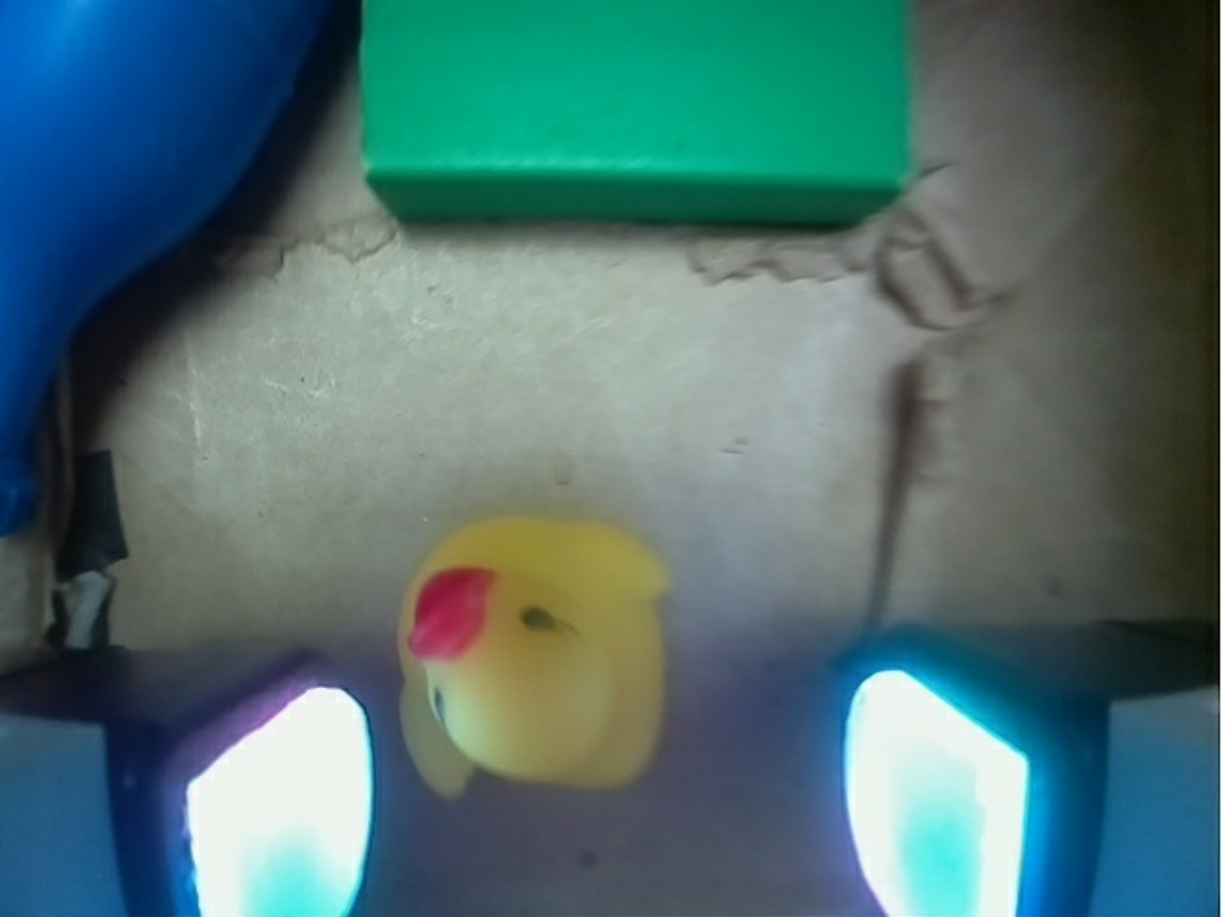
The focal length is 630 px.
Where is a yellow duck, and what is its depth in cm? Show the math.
Pixel: (510, 640)
Opposite edges: (534, 520), (534, 780)
Apparent size = 780 - 520 = 260 px
Physical size ≈ 3.3 cm
Depth = focal length · physical size / apparent size = 630 · 3.3 / 260 = 8.0 cm
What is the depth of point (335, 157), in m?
0.083
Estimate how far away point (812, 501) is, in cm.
8.7
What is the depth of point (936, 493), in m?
0.088
